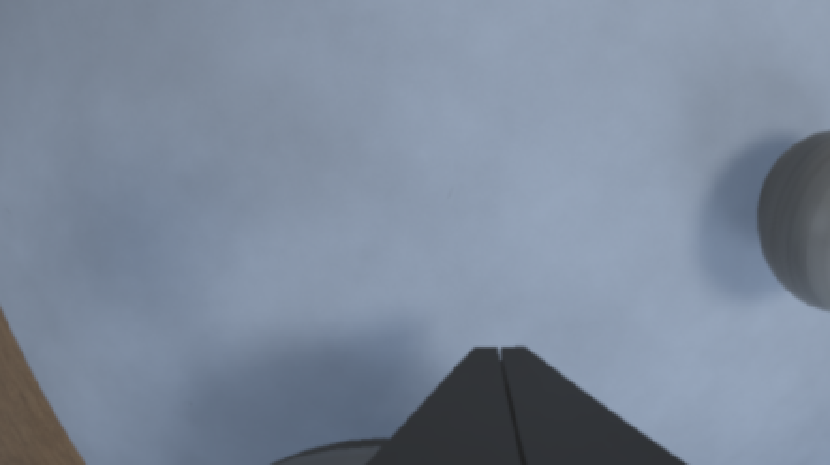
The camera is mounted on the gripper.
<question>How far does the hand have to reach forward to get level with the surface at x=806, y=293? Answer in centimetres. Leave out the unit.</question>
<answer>2.0</answer>
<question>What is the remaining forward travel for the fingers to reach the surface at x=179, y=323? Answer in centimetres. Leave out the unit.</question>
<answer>6.3</answer>
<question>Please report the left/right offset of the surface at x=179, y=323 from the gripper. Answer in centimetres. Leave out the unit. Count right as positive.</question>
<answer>-13.5</answer>
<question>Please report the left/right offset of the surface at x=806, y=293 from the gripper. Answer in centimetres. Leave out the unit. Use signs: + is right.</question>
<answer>11.2</answer>
